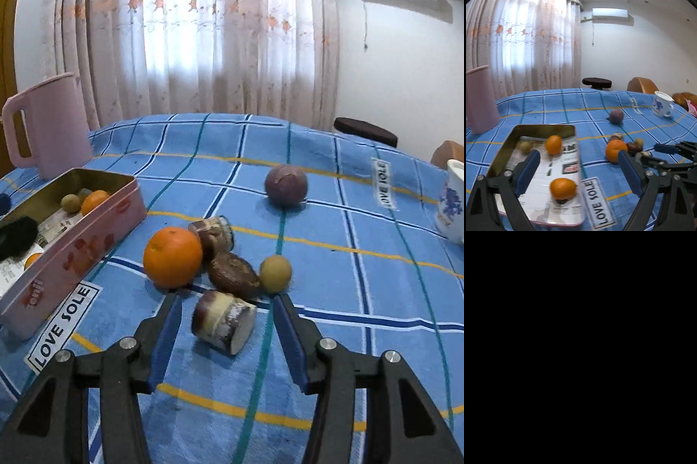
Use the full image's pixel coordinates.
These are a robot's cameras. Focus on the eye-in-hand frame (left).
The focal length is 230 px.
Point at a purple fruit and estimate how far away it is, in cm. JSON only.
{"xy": [286, 185], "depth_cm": 23.2}
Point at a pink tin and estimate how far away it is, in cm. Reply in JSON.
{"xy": [73, 251], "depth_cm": 16.6}
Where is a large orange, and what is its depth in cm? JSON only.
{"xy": [172, 257], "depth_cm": 15.6}
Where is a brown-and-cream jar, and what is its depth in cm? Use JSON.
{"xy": [223, 323], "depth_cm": 12.1}
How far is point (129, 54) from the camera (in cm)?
74.1
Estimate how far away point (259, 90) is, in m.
1.304
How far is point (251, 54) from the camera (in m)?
1.101
